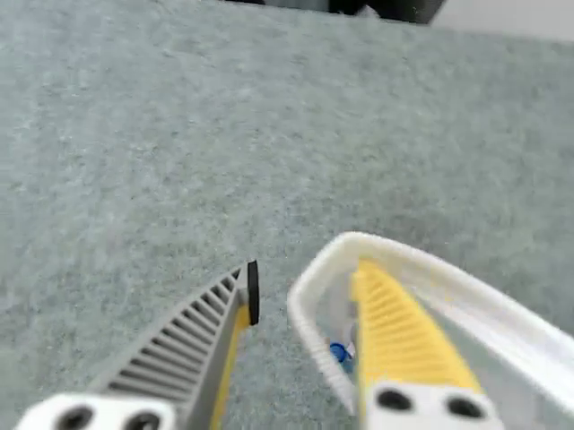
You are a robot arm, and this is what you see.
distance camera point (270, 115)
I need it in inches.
12.0 in
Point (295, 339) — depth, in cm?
26.3 cm
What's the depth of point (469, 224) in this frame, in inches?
12.1 in
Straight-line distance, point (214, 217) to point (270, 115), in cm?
8.9 cm
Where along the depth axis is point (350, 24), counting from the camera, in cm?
34.1 cm
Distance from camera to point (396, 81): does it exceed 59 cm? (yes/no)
No
